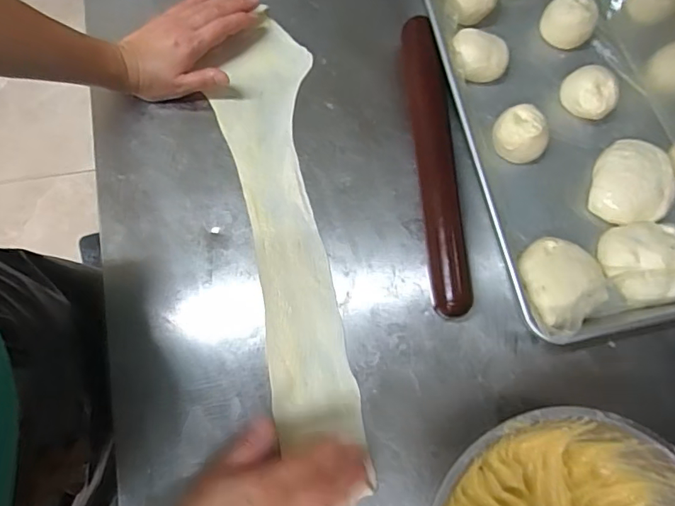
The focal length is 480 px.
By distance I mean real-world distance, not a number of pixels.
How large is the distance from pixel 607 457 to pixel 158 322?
1.432 feet

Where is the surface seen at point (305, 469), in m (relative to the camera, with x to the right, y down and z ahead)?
(-0.027, 0.180, 0.396)

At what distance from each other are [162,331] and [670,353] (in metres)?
0.513

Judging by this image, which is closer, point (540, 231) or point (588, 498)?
point (588, 498)

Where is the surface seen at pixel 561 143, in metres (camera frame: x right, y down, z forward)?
(0.250, -0.122, 0.539)

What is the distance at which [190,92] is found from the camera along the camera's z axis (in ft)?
1.691

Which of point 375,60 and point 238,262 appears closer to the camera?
point 238,262

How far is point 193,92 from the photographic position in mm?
519

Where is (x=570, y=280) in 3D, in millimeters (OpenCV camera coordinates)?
(221, 26, 459)

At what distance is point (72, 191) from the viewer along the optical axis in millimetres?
1389

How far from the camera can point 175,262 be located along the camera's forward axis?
479 millimetres

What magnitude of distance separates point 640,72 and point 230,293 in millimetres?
512

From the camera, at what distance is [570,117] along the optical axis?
1.793 ft

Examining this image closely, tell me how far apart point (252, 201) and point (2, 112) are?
1.441 m

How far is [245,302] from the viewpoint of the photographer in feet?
1.564

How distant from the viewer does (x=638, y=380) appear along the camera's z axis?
0.487 m

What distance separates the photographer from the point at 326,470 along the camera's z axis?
408mm

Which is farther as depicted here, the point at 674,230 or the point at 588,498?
the point at 674,230

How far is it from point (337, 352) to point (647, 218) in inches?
13.71

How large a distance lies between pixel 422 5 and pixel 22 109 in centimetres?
146.5

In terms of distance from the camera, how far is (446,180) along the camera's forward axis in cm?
51.3
